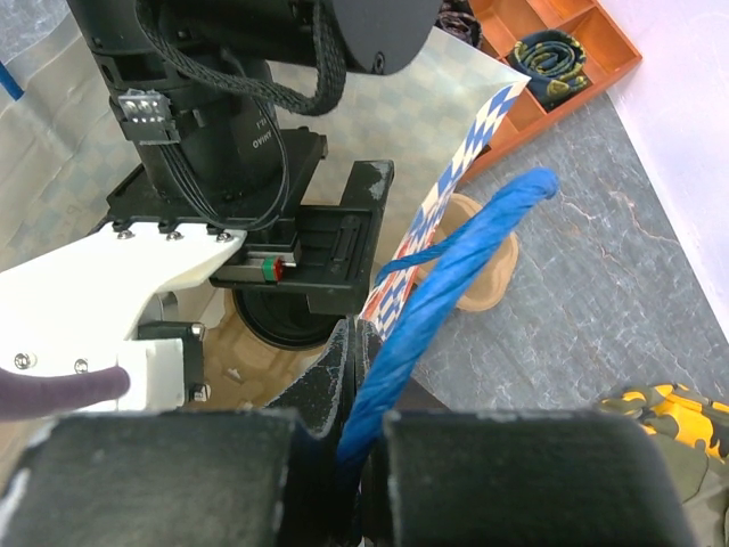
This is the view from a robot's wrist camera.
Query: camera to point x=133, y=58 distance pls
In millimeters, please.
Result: 139 millimeters.
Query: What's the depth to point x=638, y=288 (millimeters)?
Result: 512 millimeters.
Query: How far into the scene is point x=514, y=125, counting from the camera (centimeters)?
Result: 52.1 centimeters.
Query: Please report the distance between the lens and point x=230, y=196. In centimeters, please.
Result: 17.5 centimeters.
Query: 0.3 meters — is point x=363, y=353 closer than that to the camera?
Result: Yes.
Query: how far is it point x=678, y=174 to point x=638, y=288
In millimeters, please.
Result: 152 millimeters.
